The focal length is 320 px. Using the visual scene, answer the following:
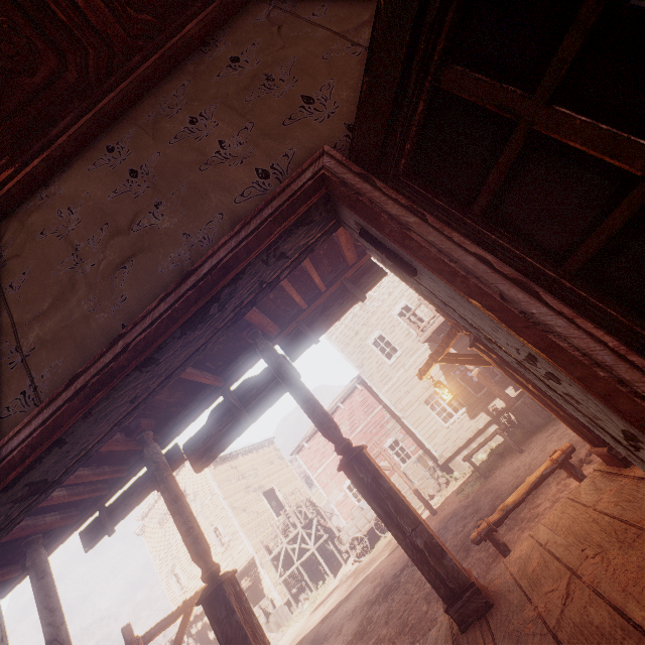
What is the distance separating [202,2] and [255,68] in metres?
0.72

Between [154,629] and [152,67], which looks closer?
[152,67]

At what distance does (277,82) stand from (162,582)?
3429 centimetres

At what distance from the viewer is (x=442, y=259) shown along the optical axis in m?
1.00

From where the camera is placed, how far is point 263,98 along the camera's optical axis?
5.47 feet

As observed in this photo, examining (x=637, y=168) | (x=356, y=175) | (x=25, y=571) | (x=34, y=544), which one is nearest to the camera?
(x=637, y=168)

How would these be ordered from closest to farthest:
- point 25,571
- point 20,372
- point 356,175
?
point 356,175, point 20,372, point 25,571

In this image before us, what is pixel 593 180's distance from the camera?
1.06 metres

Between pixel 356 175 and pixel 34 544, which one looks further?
pixel 34 544

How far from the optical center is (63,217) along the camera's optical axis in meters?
1.80

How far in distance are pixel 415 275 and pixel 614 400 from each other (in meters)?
0.67

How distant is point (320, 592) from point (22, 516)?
75.4ft

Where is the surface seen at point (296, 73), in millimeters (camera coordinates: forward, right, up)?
(1662, -132, 1286)

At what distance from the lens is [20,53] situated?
170 centimetres

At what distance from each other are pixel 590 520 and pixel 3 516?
3792 mm

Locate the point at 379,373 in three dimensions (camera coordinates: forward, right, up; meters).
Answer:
(16.69, 2.95, -2.63)

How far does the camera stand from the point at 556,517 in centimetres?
302

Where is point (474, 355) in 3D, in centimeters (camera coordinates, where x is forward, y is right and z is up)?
(484, 227, -49)

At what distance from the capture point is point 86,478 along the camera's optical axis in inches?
164

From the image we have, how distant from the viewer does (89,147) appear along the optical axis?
6.45 ft

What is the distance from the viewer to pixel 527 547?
2.99 m

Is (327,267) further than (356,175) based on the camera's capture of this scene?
Yes

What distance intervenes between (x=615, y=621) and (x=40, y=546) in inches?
236
